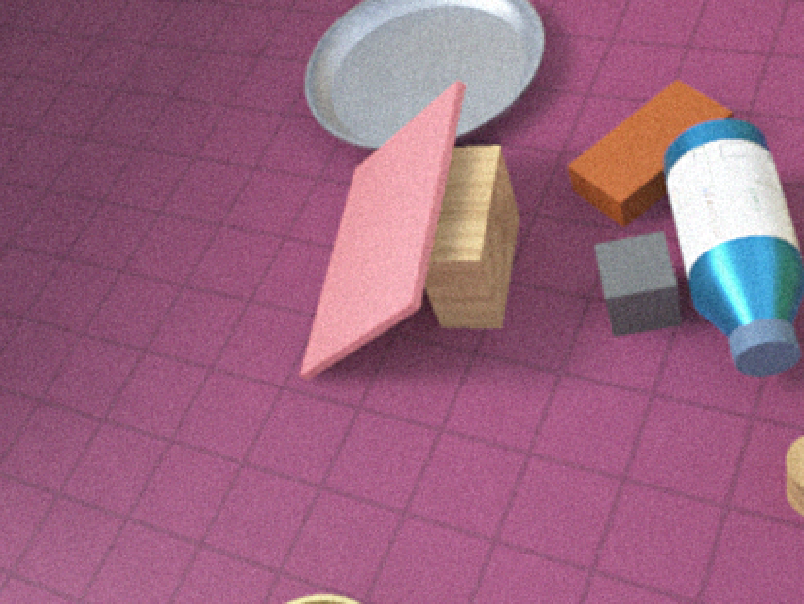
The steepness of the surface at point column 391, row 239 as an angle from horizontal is 41 deg.
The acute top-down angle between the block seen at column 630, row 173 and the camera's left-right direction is 38 deg.
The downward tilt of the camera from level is 52 deg.
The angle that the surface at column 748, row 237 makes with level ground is 5 deg.
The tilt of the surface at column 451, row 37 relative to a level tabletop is 0 deg.
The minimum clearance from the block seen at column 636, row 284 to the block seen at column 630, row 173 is 35 millimetres.
